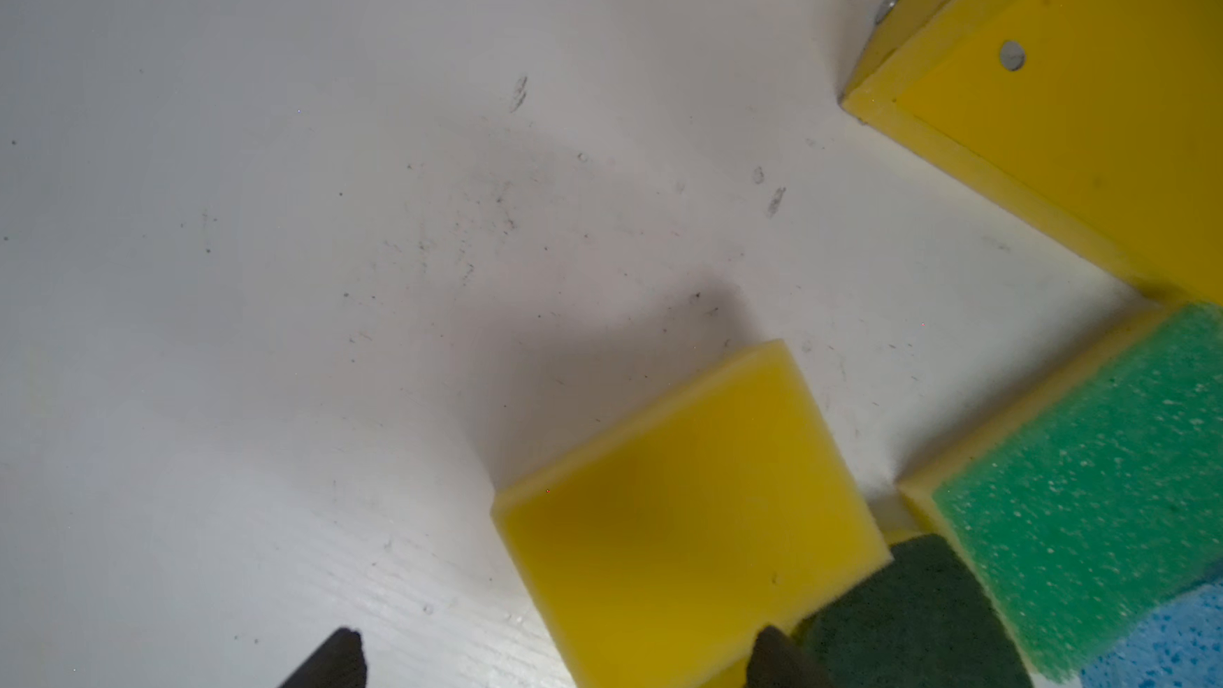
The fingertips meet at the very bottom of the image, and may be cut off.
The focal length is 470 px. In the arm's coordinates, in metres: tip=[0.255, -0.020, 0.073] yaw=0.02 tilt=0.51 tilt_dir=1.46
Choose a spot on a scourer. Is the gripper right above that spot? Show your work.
Scourer: pixel (916, 625)
Spot straight below the gripper: (538, 581)
Gap right in the image ≈ 0.118 m
Gap up in the image ≈ -0.018 m
Image right, in the arm's axes = (cos(yaw), sin(yaw)) = (cos(0.02), sin(0.02)) = (1.000, 0.020)
Image up, in the arm's axes = (-sin(yaw), cos(yaw)) = (-0.020, 1.000)
Move = gap right × image right + gap up × image up = 0.118 × (1.000, 0.020) + (-0.018) × (-0.020, 1.000) = (0.118, -0.016) m
Target = tip + move = (0.255, -0.020) + (0.118, -0.016) = (0.373, -0.036) m
Length of the move = √(0.118² + (-0.016)²) = 0.119 m
Lined up (within 0.02 m)? 0.119 ≥ 0.02, so no
